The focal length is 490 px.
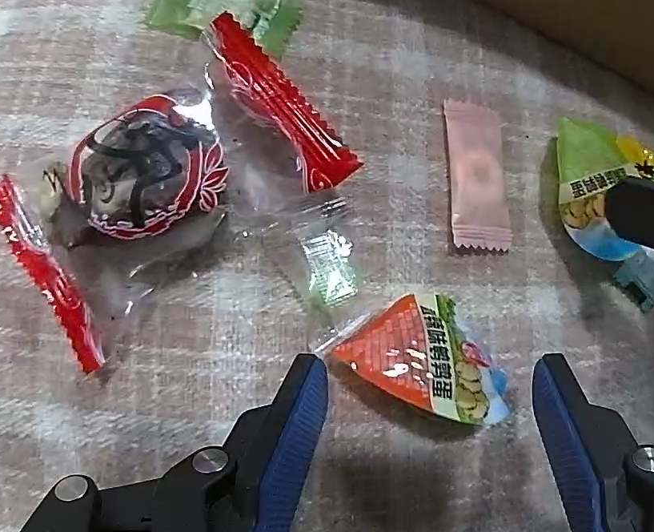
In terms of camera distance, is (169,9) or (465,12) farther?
(465,12)

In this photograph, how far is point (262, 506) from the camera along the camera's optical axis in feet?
0.25

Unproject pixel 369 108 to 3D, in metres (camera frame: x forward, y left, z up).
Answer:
(0.146, -0.012, 0.048)

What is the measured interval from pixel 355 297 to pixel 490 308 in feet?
0.14

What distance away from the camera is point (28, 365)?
11.4 centimetres

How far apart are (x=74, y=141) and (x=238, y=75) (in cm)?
5.2

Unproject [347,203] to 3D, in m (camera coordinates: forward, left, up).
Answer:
(0.140, -0.006, 0.018)

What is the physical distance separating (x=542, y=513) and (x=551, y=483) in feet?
0.04

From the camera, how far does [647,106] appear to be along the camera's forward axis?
0.572ft

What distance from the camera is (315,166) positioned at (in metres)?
0.12

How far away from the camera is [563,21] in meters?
0.15

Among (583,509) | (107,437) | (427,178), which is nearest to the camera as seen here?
(583,509)

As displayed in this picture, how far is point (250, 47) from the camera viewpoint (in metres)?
0.12

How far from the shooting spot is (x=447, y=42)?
0.16 meters

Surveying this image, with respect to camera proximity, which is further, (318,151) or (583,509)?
(318,151)

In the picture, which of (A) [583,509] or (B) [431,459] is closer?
(A) [583,509]

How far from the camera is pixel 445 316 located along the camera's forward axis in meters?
0.13

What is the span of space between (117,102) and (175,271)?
0.05 meters

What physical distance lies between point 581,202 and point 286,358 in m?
0.10

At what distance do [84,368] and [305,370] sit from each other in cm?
5.5

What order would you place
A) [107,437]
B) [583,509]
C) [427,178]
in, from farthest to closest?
[427,178] > [107,437] > [583,509]

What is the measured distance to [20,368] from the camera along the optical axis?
113 mm

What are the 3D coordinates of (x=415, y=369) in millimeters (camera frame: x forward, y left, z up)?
(115, -20, -25)
